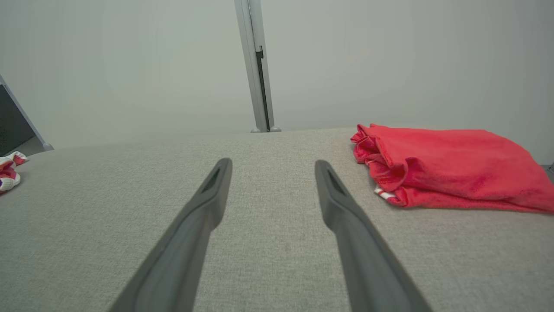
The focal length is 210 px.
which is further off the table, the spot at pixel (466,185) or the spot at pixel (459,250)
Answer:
spot at pixel (466,185)
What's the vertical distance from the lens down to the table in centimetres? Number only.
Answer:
18.7
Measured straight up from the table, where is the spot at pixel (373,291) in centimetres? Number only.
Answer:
12.5
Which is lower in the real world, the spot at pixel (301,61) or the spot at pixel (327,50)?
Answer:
spot at pixel (301,61)
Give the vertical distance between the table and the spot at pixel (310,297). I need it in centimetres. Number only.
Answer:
0.0
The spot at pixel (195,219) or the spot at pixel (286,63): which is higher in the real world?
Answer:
spot at pixel (195,219)
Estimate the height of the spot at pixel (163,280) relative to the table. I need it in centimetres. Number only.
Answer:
13.3
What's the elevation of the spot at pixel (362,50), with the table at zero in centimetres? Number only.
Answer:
8.3
